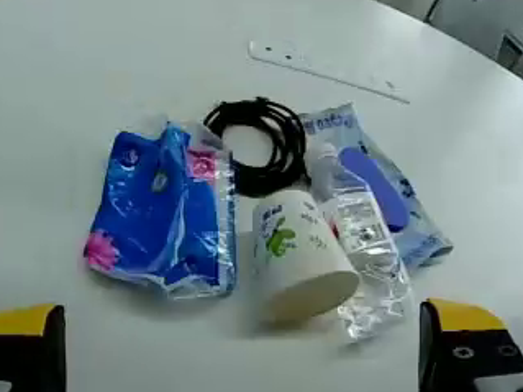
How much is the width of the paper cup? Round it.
2 inches.
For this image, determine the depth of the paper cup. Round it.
8 inches.
